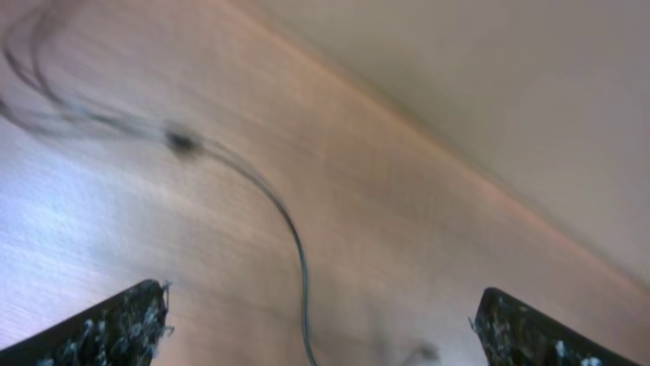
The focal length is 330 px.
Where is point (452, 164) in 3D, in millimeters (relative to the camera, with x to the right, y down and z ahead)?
(150, -23, 388)

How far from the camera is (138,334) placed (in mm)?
83

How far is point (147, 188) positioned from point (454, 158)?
1.061ft

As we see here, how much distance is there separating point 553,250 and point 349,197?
305 mm

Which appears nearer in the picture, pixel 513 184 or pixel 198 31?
pixel 198 31

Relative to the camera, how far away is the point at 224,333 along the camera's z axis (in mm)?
249

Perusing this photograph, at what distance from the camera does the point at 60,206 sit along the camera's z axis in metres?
0.225

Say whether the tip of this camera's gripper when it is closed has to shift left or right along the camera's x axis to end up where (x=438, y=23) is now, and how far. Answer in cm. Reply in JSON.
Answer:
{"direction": "right", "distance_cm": 9.2}

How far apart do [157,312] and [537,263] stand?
1.486ft

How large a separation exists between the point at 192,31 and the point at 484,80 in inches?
10.49

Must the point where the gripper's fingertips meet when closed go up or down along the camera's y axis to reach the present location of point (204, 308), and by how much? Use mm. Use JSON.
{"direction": "down", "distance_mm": 60}

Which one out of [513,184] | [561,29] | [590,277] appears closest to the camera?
[561,29]

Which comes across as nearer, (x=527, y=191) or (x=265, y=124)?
(x=265, y=124)

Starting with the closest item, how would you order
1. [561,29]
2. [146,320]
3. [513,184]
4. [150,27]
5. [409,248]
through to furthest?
[146,320] < [561,29] < [150,27] < [409,248] < [513,184]

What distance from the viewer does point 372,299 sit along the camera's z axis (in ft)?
1.005

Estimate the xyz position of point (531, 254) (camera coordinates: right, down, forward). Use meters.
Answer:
(0.259, 0.089, 0.410)

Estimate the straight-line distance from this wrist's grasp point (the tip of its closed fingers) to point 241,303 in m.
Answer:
0.186

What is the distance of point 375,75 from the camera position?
34.1 centimetres

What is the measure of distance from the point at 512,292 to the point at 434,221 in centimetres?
13.5

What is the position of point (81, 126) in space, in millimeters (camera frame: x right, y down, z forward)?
(-180, -42, 241)

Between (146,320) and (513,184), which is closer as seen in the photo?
(146,320)

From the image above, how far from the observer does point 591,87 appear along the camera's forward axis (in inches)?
10.32

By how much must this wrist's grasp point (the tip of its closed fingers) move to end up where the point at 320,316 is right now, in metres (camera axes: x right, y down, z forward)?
(-0.003, 0.080, 0.187)

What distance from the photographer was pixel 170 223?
25.1 cm

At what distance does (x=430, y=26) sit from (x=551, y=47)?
0.092 metres

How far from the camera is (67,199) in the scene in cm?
22.8

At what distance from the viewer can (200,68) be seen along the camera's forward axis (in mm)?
288
